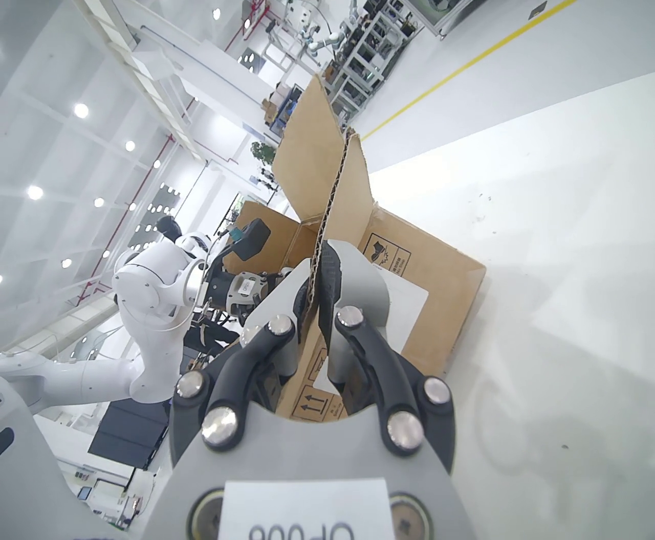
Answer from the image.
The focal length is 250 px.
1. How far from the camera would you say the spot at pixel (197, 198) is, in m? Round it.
6.89
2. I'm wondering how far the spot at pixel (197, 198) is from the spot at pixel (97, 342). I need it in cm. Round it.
445
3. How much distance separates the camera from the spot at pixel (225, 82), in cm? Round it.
523
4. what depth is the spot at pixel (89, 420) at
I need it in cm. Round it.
464
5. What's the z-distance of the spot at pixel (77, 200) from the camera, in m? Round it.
4.92
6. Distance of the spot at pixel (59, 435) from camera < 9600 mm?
Yes.
